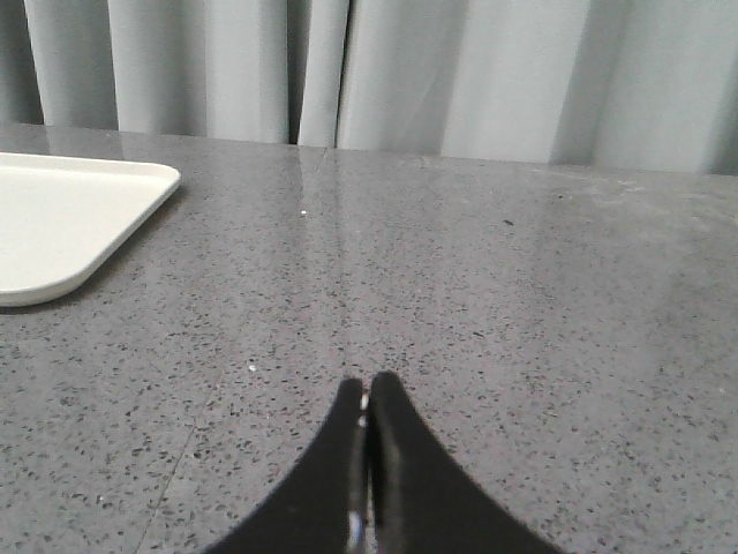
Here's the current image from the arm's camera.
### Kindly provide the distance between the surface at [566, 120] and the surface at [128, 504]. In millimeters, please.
~554 mm

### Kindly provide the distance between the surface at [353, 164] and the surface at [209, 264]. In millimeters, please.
~253 mm

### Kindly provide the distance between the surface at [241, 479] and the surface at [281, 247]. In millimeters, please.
~198 mm

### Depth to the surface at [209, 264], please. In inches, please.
~13.8 in

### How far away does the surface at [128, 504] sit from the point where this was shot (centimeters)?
~19.0 cm

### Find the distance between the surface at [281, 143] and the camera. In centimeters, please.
~61.6 cm

